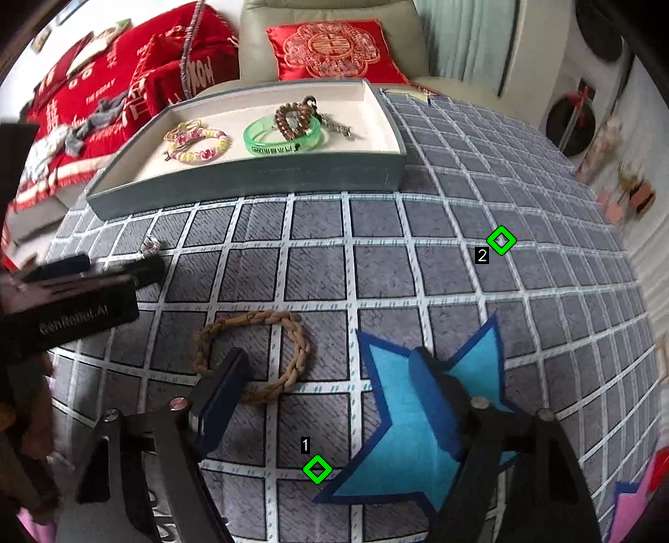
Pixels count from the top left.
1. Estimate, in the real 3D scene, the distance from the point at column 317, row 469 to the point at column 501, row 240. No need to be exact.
0.19 m.
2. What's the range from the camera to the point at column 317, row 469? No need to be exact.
0.10 m.
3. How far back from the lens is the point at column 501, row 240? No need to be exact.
0.16 m.
